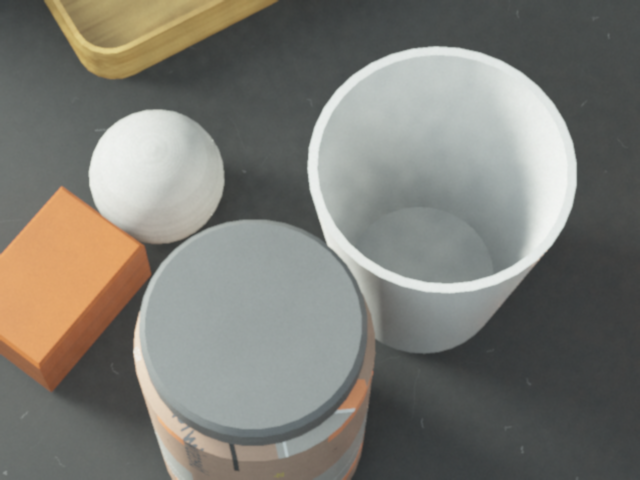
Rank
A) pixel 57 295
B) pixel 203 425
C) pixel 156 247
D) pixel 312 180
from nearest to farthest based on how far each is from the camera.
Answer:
pixel 203 425 < pixel 312 180 < pixel 57 295 < pixel 156 247

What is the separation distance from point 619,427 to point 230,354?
198 mm

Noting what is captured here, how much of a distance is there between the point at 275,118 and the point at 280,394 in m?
0.207

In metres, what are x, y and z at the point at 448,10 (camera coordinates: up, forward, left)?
(0.098, 0.709, -0.055)

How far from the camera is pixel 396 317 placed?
0.597 m

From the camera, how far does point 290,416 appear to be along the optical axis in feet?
1.656

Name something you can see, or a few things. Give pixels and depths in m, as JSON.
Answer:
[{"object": "cup", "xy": [439, 189], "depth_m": 0.657}, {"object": "block", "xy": [64, 286], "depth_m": 0.625}]

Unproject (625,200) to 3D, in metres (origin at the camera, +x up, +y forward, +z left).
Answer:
(0.016, 0.677, -0.125)

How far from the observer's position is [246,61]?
0.699 m

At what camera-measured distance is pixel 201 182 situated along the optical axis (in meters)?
0.632

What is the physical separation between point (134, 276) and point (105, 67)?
0.315 ft

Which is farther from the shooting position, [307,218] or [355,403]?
[307,218]

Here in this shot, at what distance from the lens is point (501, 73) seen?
1.894 ft

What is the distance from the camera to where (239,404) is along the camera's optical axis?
1.660 feet

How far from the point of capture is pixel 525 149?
1.962 feet

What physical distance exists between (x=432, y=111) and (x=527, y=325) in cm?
10.3

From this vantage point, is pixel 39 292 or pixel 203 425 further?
pixel 39 292

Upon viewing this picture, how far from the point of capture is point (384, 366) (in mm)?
650
